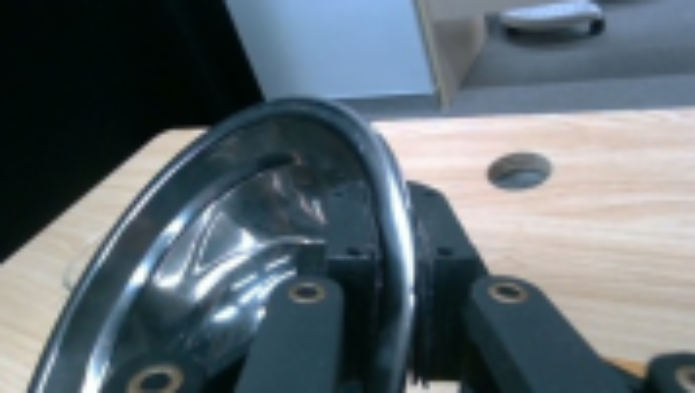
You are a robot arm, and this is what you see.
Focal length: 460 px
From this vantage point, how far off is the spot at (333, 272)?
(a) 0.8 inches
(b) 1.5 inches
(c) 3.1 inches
c
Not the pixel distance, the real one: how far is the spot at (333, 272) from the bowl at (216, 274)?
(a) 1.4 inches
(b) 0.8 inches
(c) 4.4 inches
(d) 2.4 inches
c
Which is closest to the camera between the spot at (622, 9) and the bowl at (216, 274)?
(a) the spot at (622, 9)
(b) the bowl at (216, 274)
b
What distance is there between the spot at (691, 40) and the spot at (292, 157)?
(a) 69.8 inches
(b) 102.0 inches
a
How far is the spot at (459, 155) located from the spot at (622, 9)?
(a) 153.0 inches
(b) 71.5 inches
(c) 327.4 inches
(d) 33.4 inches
b
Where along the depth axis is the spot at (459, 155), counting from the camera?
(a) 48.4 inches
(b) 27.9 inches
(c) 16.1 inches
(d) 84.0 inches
c
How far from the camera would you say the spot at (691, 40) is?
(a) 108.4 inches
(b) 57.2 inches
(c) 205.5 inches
b
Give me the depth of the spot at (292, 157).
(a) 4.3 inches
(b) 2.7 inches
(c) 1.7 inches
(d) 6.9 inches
d
